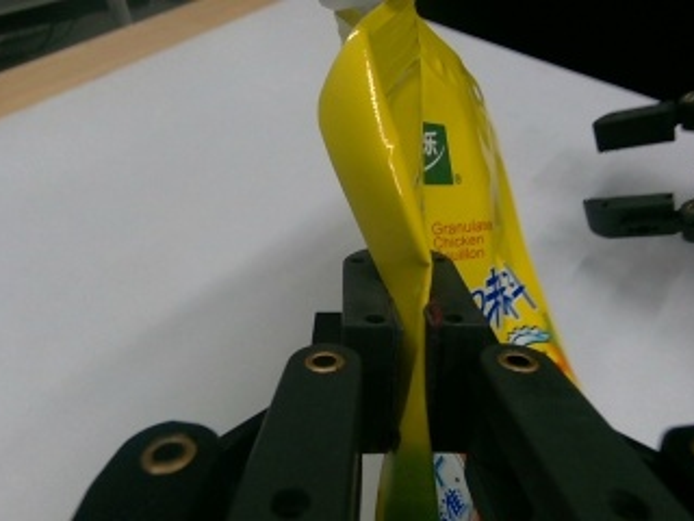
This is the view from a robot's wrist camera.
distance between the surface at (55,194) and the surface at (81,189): 0.014 meters
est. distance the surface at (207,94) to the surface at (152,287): 0.173 meters
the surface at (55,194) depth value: 0.266 meters
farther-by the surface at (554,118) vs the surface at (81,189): 0.071 meters
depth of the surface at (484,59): 0.392 meters
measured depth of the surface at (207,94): 0.339 meters
